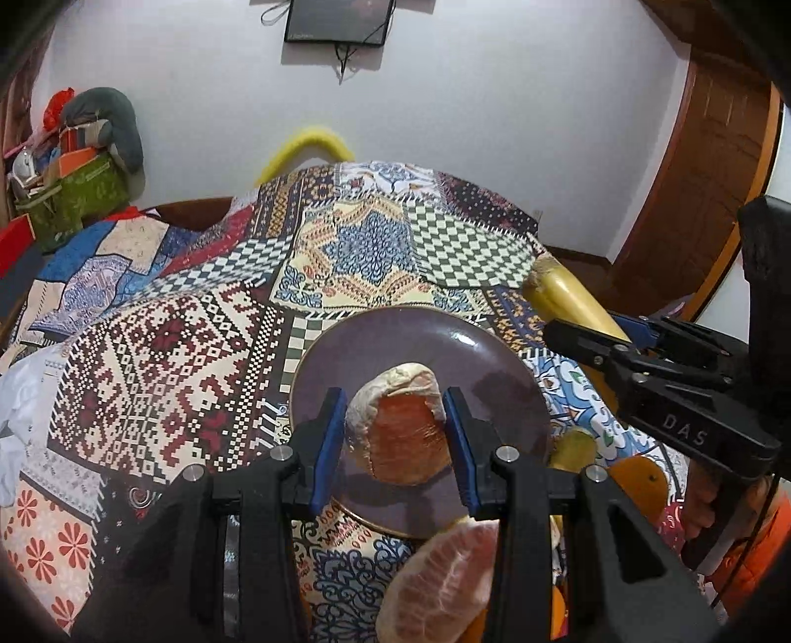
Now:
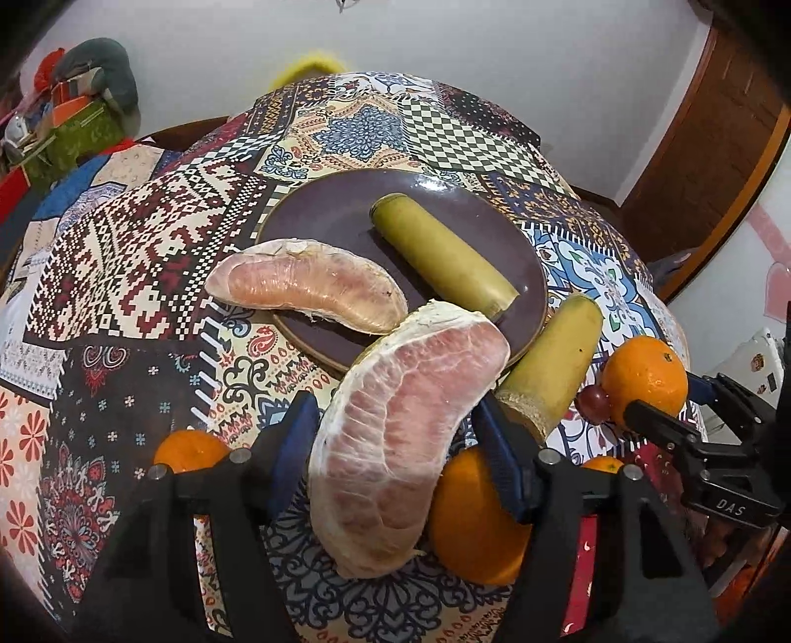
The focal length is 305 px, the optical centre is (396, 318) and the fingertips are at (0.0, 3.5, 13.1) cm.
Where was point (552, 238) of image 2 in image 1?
[554, 362]
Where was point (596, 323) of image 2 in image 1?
[592, 448]
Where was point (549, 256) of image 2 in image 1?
[551, 384]
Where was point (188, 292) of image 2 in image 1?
[232, 455]
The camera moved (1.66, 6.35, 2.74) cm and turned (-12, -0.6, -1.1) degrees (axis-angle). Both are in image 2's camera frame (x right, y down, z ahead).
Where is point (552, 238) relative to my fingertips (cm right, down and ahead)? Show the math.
In image 1: (554, 362)
Lens distortion: too large to triangulate
Depth by eye: about 24.9 cm
Right of the camera: about 14.5 cm
Down from the camera: about -7.5 cm
From the fingertips = (right, down, depth) - fingertips = (14.5, -7.5, 24.9) - (0.0, 3.5, 13.1) = (14.5, -11.0, 11.8) cm
Is that point where the fingertips would close? no
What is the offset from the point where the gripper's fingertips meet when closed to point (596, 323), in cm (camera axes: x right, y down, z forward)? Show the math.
In image 1: (592, 448)
Lens distortion: too large to triangulate
Depth by eye: about 16.3 cm
Right of the camera: about 12.7 cm
Down from the camera: about 0.3 cm
From the fingertips = (right, down, depth) - fingertips = (12.7, 0.3, 16.3) - (0.0, 3.5, 13.1) = (12.7, -3.2, 3.2) cm
Is that point where the fingertips would close? no
